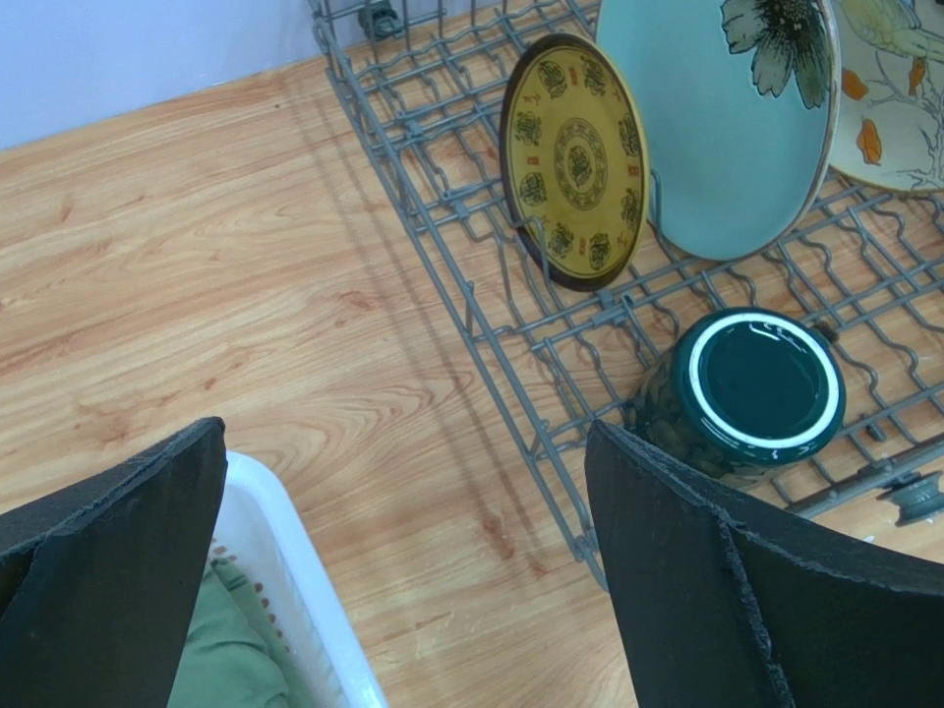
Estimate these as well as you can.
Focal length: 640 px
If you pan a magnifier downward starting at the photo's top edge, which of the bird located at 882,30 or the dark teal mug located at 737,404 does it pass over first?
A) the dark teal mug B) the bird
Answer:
B
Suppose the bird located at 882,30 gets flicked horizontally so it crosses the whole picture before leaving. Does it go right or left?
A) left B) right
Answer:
A
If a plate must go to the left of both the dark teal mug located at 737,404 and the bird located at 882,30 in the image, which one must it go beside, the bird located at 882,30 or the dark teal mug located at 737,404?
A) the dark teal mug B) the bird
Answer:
A
